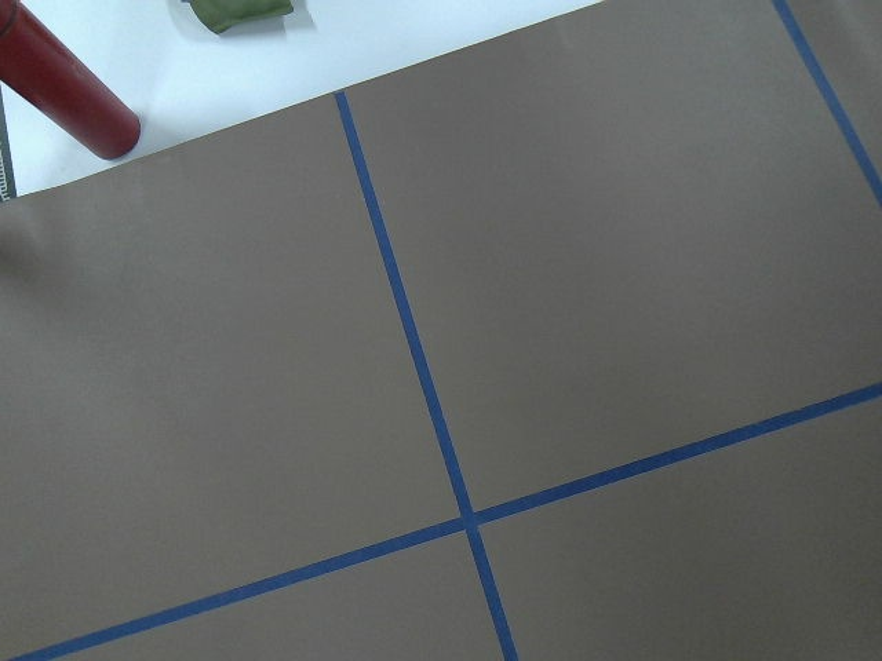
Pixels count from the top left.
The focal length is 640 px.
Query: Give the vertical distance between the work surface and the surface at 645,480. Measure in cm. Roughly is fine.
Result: 0 cm
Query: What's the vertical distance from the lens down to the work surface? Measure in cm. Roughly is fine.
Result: 52 cm
